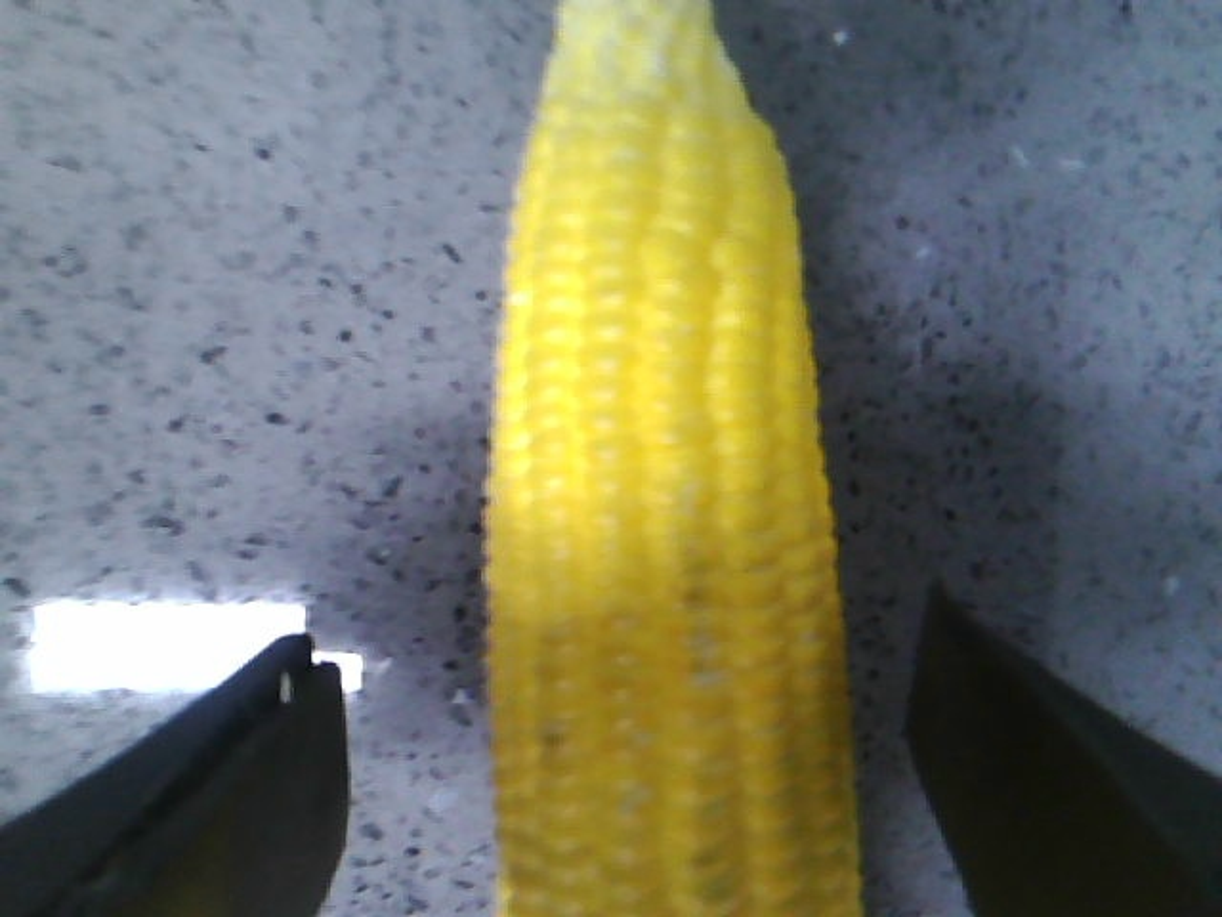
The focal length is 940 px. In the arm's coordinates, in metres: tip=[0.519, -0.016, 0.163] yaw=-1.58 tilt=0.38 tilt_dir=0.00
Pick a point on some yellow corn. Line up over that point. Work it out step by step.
Yellow corn: at (673, 736)
Going straight down, the gripper lands at: (629, 694)
Error right in the picture: about 0.005 m
Error up in the picture: about -0.003 m
Picture right, in the arm's axes = (cos(yaw), sin(yaw)) = (cos(-1.58), sin(-1.58)) = (-0.009, -1.000)
Picture up, in the arm's axes = (-sin(yaw), cos(yaw)) = (1.000, -0.009)
Move = error right * picture right + error up * picture up = 0.005 * (-0.009, -1.000) + (-0.003) * (1.000, -0.009) = (-0.003, -0.005) m
Target = tip + move = (0.519, -0.016) + (-0.003, -0.005) = (0.516, -0.021) m
Distance to move = sqrt((-0.003)^2 + (-0.005)^2) = 0.006 m
Already lined up (within 0.02 m)? 0.006 < 0.02, so yes
